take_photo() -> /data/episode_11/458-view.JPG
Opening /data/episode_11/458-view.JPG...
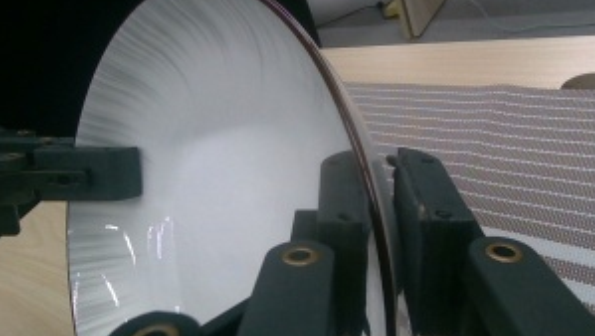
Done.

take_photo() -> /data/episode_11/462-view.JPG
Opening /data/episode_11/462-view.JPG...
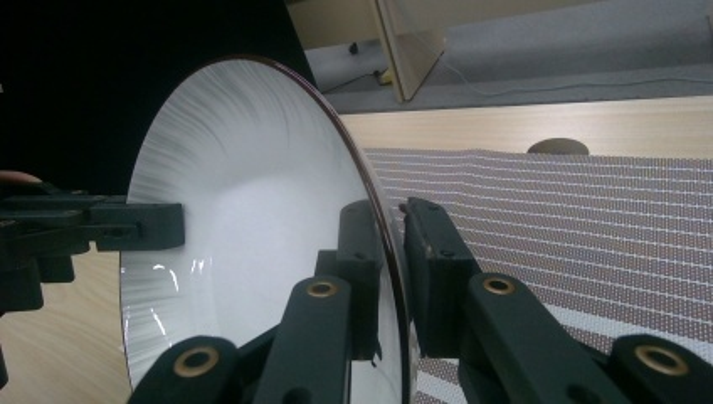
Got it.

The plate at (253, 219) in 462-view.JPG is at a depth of 0.166 meters.
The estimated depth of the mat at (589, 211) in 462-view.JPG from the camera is 0.274 meters.
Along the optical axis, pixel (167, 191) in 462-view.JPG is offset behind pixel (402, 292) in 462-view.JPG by 0.108 meters.
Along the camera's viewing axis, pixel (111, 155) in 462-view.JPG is 0.977 meters out.
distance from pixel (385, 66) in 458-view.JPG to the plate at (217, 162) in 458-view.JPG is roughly 0.340 meters
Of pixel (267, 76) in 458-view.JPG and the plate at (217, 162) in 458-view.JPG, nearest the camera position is pixel (267, 76) in 458-view.JPG.
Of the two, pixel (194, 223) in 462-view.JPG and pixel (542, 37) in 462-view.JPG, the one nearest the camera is pixel (194, 223) in 462-view.JPG.
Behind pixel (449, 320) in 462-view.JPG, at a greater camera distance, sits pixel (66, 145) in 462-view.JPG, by 0.826 meters.
